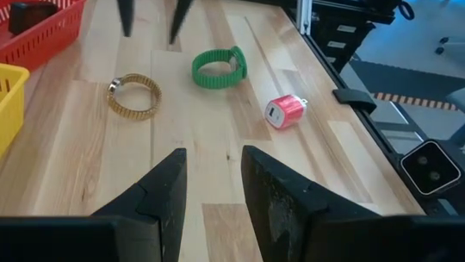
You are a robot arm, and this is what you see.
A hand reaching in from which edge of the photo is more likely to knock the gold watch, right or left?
left

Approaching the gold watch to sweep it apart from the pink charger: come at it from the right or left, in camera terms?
right

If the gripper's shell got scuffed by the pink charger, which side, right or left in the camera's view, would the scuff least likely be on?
left

